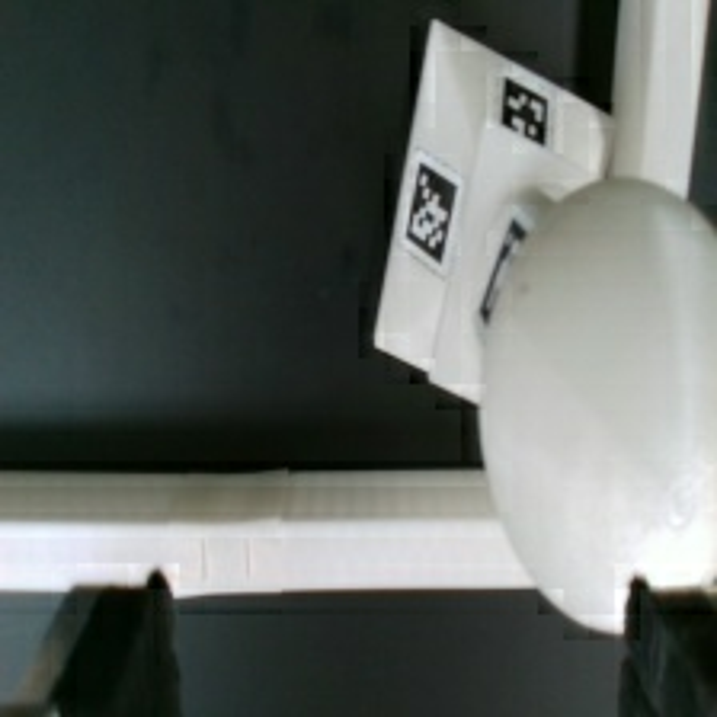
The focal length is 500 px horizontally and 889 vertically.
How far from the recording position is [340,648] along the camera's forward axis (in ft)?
0.919

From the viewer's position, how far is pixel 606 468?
0.105m

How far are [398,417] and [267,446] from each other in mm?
67

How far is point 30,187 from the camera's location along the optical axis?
0.767 feet

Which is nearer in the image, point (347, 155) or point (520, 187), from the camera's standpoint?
point (520, 187)

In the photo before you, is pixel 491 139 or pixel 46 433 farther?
pixel 46 433

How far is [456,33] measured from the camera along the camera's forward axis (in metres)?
0.219

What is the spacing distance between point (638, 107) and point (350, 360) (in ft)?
0.457

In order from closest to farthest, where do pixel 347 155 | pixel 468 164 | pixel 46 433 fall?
pixel 468 164
pixel 347 155
pixel 46 433

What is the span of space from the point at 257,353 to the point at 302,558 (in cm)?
6.0

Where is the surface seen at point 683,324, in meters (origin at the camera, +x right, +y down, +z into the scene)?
(0.066, -0.003, 0.104)

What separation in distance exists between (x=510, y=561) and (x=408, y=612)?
0.067 metres

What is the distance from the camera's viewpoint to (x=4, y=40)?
0.222 m

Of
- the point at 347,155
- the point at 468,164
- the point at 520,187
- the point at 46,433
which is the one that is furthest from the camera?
the point at 46,433

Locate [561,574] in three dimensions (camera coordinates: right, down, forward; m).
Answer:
(0.045, 0.028, 0.115)

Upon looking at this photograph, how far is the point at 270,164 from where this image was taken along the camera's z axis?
23.3 centimetres

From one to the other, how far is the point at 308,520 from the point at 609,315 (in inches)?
6.15

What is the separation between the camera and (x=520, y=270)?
0.392ft

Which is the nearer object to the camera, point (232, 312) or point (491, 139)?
point (491, 139)

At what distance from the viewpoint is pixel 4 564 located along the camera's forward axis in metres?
0.236

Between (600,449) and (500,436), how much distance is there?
2.2cm

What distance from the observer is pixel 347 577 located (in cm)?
23.6

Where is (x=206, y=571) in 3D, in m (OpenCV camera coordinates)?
(-0.073, 0.057, 0.236)
